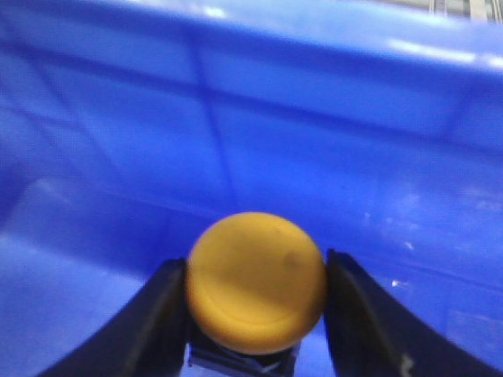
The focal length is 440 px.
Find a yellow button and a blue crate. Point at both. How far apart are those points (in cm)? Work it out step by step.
Yellow button: at (257, 278), depth ≈ 10.3 cm
Blue crate: at (145, 104), depth ≈ 14.8 cm
Difference across the image ≈ 6.0 cm
Depth difference = 14.8 - 10.3 = 4.5 cm
Distance = sqrt(difference across the image^2 + depth difference^2) = sqrt(6.0^2 + 4.5^2) = 7.5 cm
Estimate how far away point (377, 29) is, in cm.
9.6
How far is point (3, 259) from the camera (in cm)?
24.7
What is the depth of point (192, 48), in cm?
11.3
